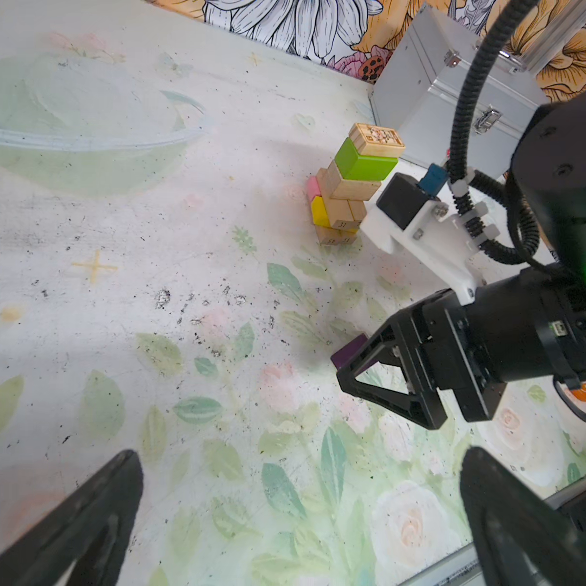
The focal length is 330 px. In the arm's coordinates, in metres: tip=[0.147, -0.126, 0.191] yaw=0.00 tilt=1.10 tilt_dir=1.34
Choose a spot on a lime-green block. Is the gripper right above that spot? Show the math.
Lime-green block: at (359, 167)
Spot straight below the gripper: (192, 499)
Error right in the image ≈ 0.108 m
Error up in the image ≈ 0.280 m
Image right, in the arm's axes = (cos(yaw), sin(yaw)) = (cos(0.00), sin(0.00)) = (1.000, 0.000)
Image up, in the arm's axes = (-sin(yaw), cos(yaw)) = (0.000, 1.000)
Move = error right · image right + error up · image up = 0.108 · (1.000, 0.000) + 0.280 · (0.000, 1.000) = (0.108, 0.280) m
Target = tip + move = (0.147, -0.126) + (0.108, 0.280) = (0.255, 0.154) m
Length of the move = √(0.108² + 0.280²) = 0.300 m
Lined up (within 0.02 m)? 0.300 ≥ 0.02, so no
